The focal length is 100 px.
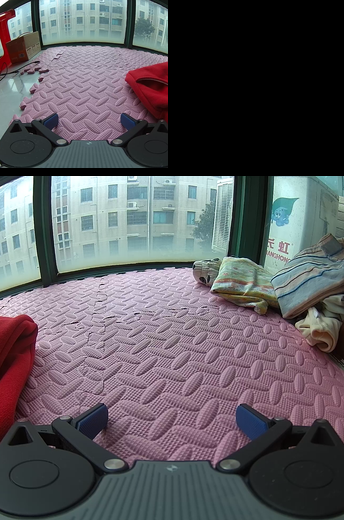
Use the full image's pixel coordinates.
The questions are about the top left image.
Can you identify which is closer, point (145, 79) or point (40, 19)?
point (145, 79)

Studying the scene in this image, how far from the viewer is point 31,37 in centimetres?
44.0

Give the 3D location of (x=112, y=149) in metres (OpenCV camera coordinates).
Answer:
(0.018, 0.041, 0.048)

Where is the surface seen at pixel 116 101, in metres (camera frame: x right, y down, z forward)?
(0.065, 0.034, 0.181)

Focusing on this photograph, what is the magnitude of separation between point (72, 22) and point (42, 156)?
2.109ft

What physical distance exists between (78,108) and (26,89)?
169 mm

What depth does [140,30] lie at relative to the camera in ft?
1.580

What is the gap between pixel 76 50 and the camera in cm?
46.5

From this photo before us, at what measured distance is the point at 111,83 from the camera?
9.00 inches

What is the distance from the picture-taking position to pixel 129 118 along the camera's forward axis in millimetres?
109

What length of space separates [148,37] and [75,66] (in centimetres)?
57.7

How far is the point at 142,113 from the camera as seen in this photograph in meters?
0.148

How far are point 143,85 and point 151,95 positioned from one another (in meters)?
0.031

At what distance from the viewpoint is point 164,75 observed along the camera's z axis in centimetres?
13.9

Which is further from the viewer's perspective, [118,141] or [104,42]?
[104,42]

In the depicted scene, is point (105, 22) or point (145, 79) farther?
point (105, 22)

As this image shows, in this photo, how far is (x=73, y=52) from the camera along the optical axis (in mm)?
431
